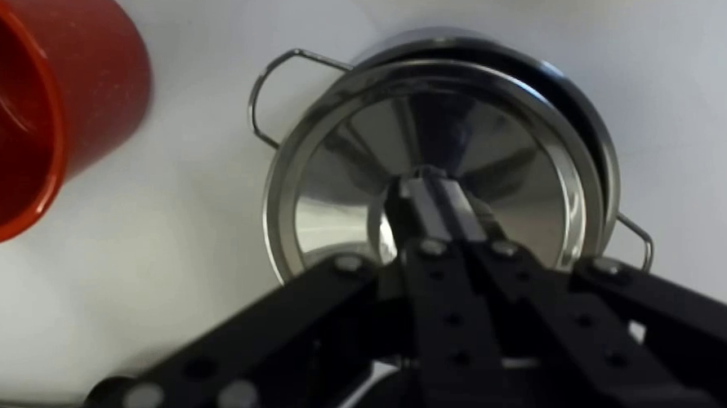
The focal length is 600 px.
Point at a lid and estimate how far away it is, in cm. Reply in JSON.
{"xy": [440, 116], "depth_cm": 17.3}
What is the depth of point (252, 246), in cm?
27.4
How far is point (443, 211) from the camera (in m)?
0.15
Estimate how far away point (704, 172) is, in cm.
23.1
